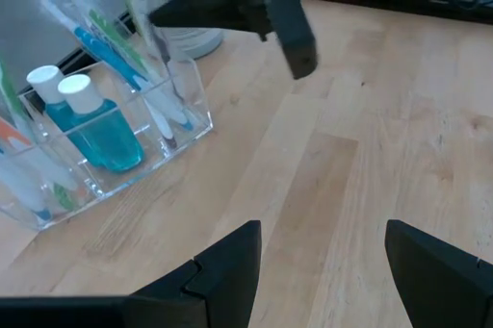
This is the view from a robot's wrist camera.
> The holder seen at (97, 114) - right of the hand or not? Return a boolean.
false
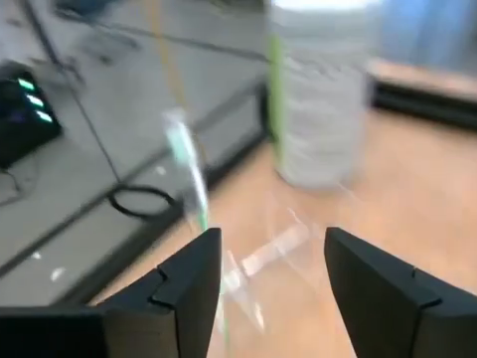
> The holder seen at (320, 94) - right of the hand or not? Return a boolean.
true
